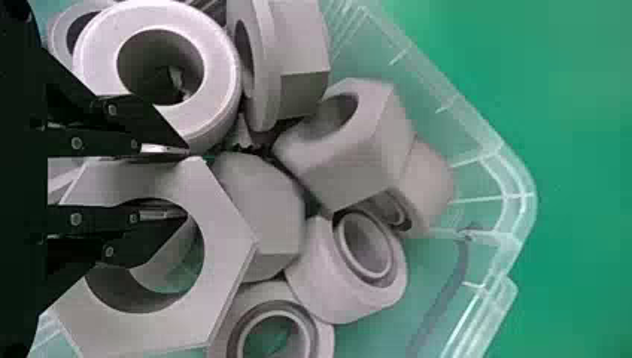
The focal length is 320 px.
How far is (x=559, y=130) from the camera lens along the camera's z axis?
0.45m

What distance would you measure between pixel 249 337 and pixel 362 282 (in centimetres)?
12.5

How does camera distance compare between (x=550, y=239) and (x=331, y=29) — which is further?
(x=550, y=239)

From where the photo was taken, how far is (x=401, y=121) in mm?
223

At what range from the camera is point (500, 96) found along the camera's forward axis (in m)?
0.43

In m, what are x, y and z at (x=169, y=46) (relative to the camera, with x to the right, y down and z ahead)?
(-0.102, -0.093, 0.220)

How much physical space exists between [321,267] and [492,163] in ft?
0.48

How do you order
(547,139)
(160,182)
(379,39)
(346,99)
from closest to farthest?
(160,182) → (379,39) → (346,99) → (547,139)

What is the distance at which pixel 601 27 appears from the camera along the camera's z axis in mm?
505

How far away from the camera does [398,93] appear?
0.24 meters

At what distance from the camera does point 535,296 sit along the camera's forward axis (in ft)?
1.31

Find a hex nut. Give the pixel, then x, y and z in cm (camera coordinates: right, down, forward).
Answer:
(222, 237), at (-4.4, 2.6, 14.9)

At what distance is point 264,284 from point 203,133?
12.3 centimetres

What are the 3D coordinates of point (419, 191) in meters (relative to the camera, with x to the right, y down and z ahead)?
(0.077, 0.007, 0.244)

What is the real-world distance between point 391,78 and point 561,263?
0.37 meters

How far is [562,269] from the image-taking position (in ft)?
1.36

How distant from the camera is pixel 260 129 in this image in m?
0.22

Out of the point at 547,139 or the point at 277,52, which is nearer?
the point at 277,52
